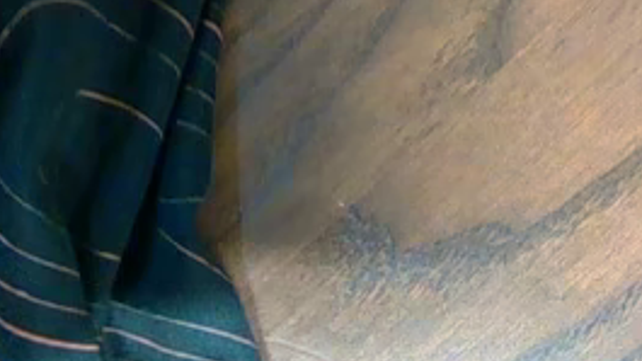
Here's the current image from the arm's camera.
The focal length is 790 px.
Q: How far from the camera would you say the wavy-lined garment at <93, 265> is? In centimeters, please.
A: 16.9
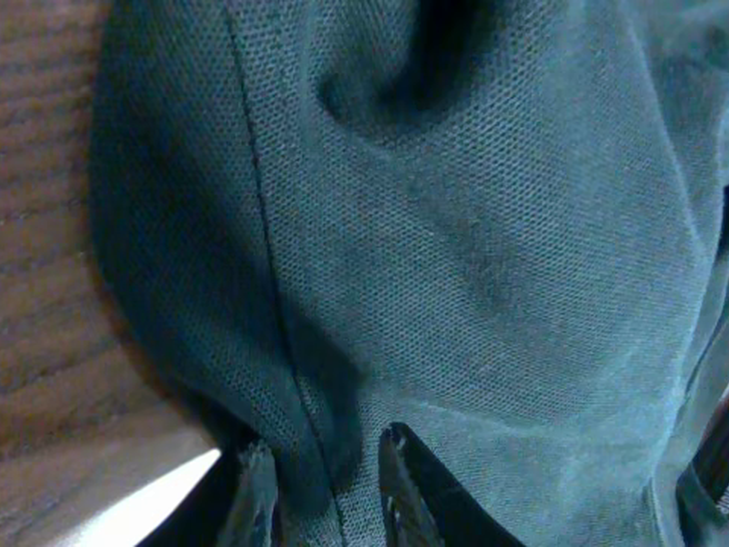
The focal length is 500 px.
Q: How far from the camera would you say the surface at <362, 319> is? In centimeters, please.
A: 9.5
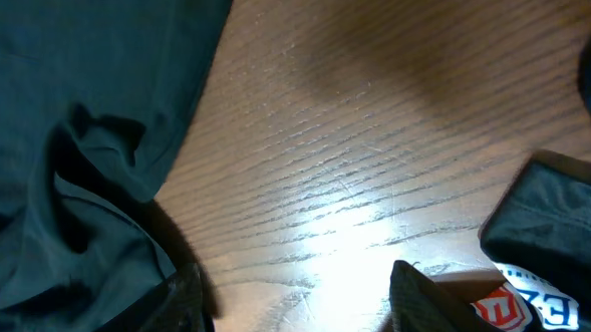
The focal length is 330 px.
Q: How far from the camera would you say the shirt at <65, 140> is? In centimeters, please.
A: 21.7
